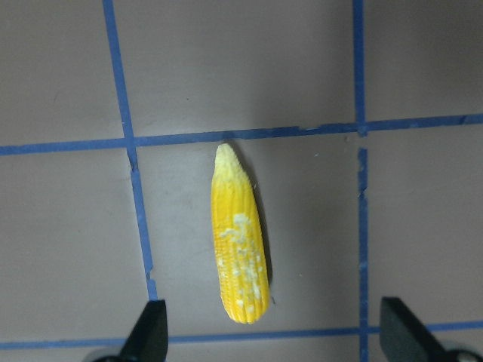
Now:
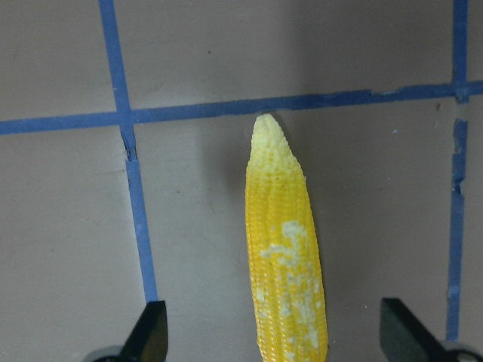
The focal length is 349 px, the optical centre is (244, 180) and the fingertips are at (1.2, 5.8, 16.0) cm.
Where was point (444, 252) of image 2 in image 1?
[355, 238]
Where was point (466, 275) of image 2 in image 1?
[372, 254]
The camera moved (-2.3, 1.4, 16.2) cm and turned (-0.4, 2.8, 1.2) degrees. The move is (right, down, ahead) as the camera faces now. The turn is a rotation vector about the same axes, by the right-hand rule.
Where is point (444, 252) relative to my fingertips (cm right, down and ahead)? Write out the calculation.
In image 1: (355, 238)
Lens distortion: small
Without the rotation = (355, 238) rotated by (0.4, -2.8, -1.2) degrees = (338, 233)
Shift in x = 338 - 444 = -106 px
Pixels from centre = 338 - 244 = 94 px
Depth = (focal length * move right - pixels from centre * move ahead) / shift = (349 * (-2.3) - 94 * 16.2) / (-106) = (-802.7 - 1522.8) / (-106) = -2325.5 / (-106) = 21.9 cm
Right of the camera = (x - centre x) * depth / focal length = (444 - 244) * 21.9 / 349 = 12.6 cm
Down from the camera = (y - centre y) * depth / focal length = (252 - 180) * 21.9 / 349 = 4.5 cm
From the fingertips = (right, down, depth) - fingertips = (12.6, 4.5, 21.9) - (1.2, 5.8, 16.0) = (11.4, -1.3, 5.9) cm
Between the fingers? no
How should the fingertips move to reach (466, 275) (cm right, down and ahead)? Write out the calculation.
In image 1: (372, 254)
Lens distortion: small
Without the rotation = (372, 254) rotated by (0.4, -2.8, -1.2) degrees = (354, 248)
Shift in x = 354 - 466 = -112 px
Pixels from centre = 354 - 244 = 110 px
Depth = (focal length * move right - pixels from centre * move ahead) / shift = (349 * (-2.3) - 110 * 16.2) / (-112) = (-802.7 - 1782) / (-112) = -2584.7 / (-112) = 23.1 cm
Right of the camera = (x - centre x) * depth / focal length = (466 - 244) * 23.1 / 349 = 14.7 cm
Down from the camera = (y - centre y) * depth / focal length = (275 - 180) * 23.1 / 349 = 6.3 cm
From the fingertips = (right, down, depth) - fingertips = (14.7, 6.3, 23.1) - (1.2, 5.8, 16.0) = (13.5, 0.5, 7.1) cm
Between the fingers? no
